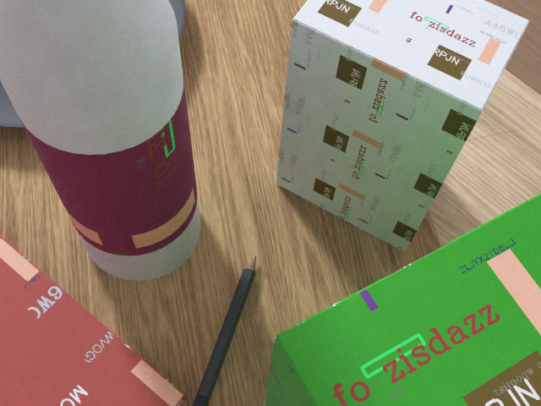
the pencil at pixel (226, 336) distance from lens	39.8 cm
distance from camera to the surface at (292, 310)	41.5 cm
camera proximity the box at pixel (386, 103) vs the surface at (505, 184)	the box at pixel (386, 103)
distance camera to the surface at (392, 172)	37.2 cm
